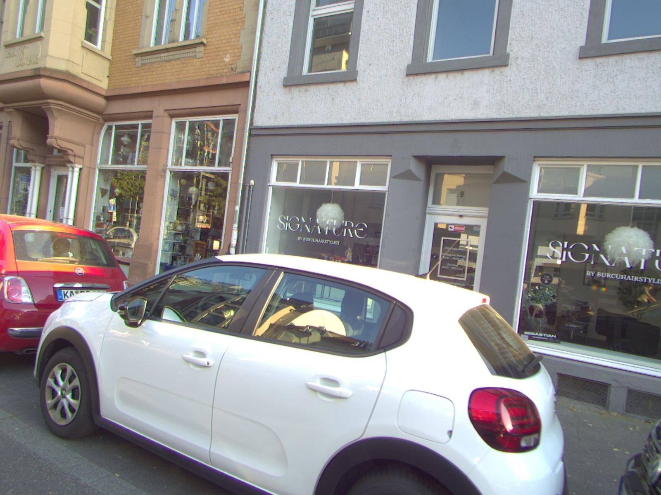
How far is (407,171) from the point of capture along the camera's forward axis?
631 centimetres

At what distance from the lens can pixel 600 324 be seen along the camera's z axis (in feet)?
31.2

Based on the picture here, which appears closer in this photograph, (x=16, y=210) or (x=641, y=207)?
(x=641, y=207)

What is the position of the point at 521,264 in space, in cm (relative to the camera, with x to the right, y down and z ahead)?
(258, 22, 549)

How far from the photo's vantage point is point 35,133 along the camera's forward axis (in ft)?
34.6

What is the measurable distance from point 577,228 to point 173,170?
9502 millimetres

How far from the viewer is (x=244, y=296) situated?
405 centimetres

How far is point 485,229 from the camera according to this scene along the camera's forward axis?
20.7 feet

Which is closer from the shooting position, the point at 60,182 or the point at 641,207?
the point at 641,207

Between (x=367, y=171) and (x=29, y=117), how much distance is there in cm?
895

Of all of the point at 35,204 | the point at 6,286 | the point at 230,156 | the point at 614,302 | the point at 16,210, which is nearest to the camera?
the point at 6,286

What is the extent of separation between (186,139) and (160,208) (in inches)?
61.7

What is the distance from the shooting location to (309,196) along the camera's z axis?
9208 millimetres

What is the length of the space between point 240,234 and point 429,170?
3.67 metres

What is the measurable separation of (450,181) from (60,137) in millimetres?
8774

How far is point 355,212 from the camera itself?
11.4 meters

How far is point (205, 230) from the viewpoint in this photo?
12.6 m

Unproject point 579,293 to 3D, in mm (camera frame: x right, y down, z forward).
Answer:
(5958, 1049, 9684)

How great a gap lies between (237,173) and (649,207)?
647 cm

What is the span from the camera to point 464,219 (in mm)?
6443

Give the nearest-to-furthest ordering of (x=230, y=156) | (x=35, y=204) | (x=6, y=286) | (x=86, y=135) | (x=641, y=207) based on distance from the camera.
(x=6, y=286)
(x=641, y=207)
(x=230, y=156)
(x=86, y=135)
(x=35, y=204)

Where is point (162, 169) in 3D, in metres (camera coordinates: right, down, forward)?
(-3.67, -1.64, 8.98)

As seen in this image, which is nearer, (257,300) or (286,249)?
(257,300)
